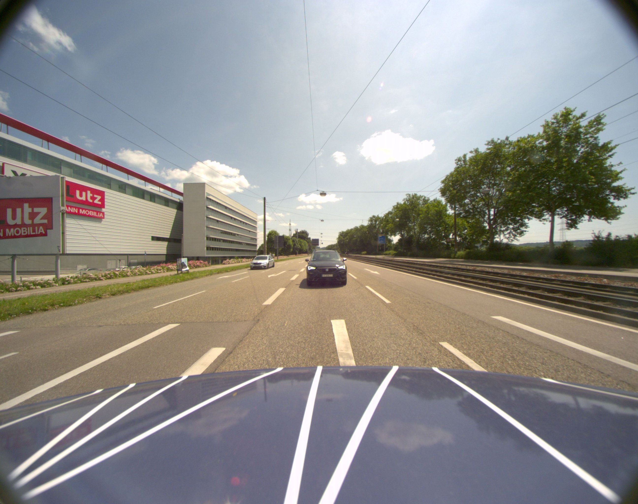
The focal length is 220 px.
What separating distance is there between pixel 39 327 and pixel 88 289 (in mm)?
5359

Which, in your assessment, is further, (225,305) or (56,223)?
(56,223)

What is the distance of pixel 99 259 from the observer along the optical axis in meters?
56.5

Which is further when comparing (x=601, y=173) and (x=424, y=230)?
(x=424, y=230)

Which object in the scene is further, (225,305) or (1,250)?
(1,250)

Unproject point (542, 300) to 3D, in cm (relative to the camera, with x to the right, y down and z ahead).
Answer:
(708, 145, 714)

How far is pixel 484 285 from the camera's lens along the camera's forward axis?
9.63 meters

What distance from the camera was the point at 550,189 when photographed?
80.8 feet

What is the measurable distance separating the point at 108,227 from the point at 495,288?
80.5 metres

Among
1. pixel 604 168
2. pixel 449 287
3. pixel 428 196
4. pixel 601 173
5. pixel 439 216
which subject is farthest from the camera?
pixel 428 196

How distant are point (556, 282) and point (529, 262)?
21089 millimetres

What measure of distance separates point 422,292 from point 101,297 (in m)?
12.5

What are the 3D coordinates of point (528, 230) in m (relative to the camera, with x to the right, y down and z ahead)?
(28.04, -3.18, 30.24)

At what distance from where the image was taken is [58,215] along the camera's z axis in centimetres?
1203

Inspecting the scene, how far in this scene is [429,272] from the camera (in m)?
17.1

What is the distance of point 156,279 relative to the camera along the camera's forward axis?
13.7 m

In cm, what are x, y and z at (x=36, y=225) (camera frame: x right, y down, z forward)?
(-1530, -155, 1209)

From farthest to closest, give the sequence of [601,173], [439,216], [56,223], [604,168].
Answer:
[439,216] > [604,168] > [601,173] > [56,223]

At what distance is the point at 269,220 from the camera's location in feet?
133

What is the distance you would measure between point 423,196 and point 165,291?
200 ft

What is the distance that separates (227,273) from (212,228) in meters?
68.2

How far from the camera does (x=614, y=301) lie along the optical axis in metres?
6.98

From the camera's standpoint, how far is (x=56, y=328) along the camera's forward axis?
18.0 feet
